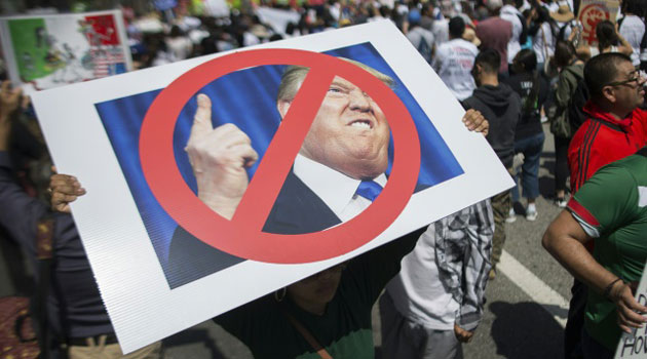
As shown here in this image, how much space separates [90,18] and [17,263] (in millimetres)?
1564

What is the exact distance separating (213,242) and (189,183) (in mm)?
165

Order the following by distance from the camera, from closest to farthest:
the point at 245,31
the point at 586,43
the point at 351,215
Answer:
the point at 351,215
the point at 586,43
the point at 245,31

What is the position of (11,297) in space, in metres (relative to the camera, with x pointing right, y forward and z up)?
(-1.12, 1.71, -0.43)

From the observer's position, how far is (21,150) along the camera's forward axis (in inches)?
109

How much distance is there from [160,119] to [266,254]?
45 centimetres

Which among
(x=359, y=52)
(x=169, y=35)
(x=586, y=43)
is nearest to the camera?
(x=359, y=52)

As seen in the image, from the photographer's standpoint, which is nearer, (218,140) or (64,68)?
(218,140)

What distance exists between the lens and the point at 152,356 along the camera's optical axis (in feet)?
7.26

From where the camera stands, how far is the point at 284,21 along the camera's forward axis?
32.5ft

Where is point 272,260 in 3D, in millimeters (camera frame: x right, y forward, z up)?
(-121, 1129, -191)

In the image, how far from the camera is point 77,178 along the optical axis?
1.08 meters

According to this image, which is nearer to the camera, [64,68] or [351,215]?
[351,215]

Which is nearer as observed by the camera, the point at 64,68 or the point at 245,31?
the point at 64,68

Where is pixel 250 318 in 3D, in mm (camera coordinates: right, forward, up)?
(-239, 1546, -452)

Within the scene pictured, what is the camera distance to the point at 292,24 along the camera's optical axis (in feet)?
29.3

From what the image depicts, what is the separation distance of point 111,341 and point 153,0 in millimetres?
15538

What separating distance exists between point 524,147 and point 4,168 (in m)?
3.97

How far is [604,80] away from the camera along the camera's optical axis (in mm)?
2494

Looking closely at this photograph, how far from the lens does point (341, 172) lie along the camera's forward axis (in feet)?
4.22

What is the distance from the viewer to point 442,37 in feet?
23.2

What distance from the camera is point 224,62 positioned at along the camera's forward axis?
1396mm

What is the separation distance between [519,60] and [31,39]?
3.79 m
